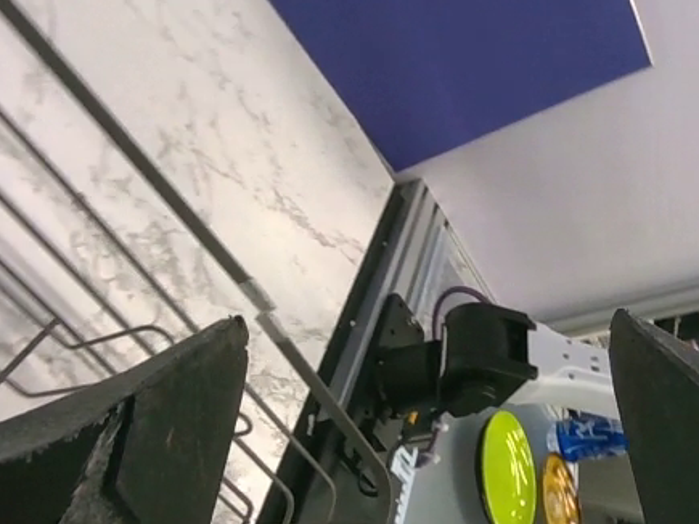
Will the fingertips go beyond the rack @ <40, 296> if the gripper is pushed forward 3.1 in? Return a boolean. false
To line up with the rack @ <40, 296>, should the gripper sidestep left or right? left
